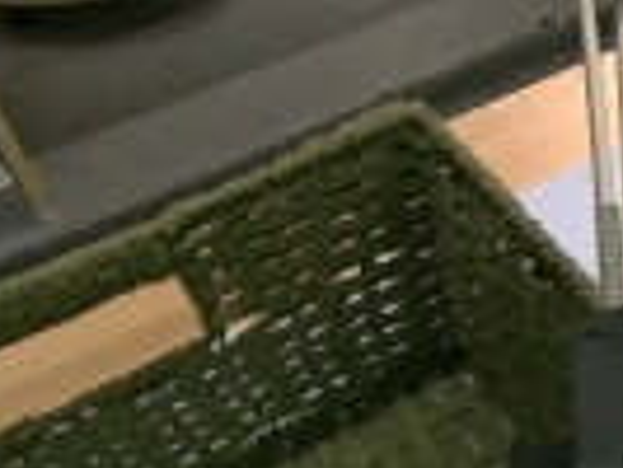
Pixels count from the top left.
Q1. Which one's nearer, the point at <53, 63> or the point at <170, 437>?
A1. the point at <170, 437>

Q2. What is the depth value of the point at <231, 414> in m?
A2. 0.37 m

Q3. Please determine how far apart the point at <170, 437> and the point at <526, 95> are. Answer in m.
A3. 0.30 m

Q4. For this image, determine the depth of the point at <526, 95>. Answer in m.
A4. 0.56 m

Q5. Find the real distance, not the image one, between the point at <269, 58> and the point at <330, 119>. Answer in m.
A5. 0.22 m

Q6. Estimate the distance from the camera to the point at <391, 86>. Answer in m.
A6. 1.63 m

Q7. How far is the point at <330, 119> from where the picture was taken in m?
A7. 1.60 m

